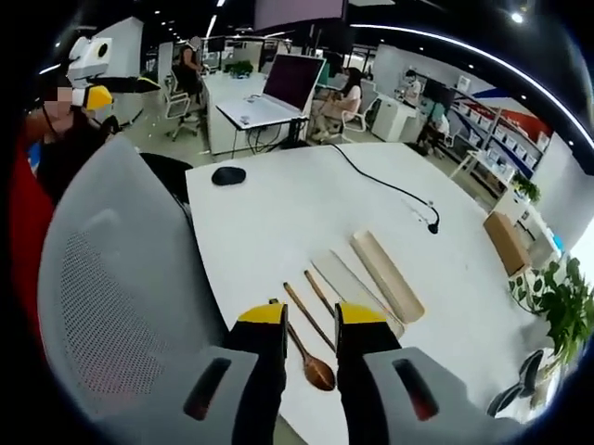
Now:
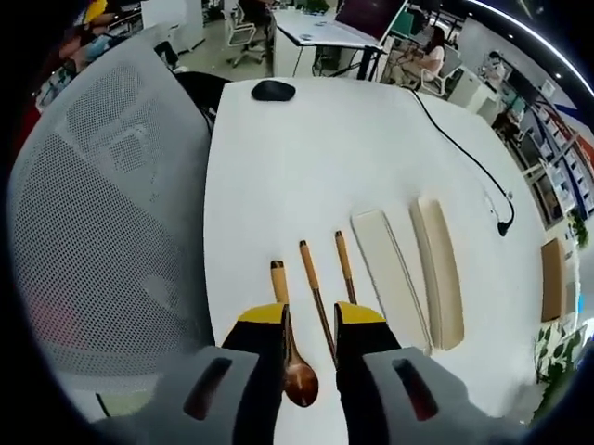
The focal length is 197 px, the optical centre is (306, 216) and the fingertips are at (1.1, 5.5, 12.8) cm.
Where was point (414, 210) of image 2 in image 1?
[353, 243]
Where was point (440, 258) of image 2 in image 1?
[383, 268]
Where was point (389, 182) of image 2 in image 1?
[330, 228]
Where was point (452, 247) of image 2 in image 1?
[389, 258]
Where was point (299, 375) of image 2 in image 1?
[316, 368]
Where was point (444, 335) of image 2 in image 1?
[407, 314]
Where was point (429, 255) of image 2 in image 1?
[373, 268]
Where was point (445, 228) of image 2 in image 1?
[380, 247]
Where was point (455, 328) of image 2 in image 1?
[415, 308]
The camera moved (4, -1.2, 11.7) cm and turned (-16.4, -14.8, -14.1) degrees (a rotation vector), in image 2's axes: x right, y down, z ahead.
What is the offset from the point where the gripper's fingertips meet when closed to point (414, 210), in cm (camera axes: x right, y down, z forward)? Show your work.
In image 1: (353, 243)
Lens distortion: too large to triangulate
Estimated depth ≈ 27.8 cm
Right of the camera ≈ 17.0 cm
Down from the camera ≈ -1.0 cm
From the fingertips = (right, down, depth) − fingertips = (17.0, -1.0, 27.8) − (1.1, 5.5, 12.8) = (15.9, -6.5, 15.0) cm
Would closing now pinch that exact spot? no
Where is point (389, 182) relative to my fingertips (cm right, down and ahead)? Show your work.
In image 1: (330, 228)
Lens distortion: small
Without the rotation = (330, 228) rotated by (16.4, 14.8, 14.1) degrees = (389, 183)
Shift in y = 183 − 182 = 1 px, too small to triangulate
Estimated depth ≈ 30.6 cm
Right of the camera ≈ 13.8 cm
Down from the camera ≈ -5.9 cm
From the fingertips = (right, down, depth) − fingertips = (13.8, -5.9, 30.6) − (1.1, 5.5, 12.8) = (12.7, -11.4, 17.8) cm
Would closing now pinch that exact spot? no
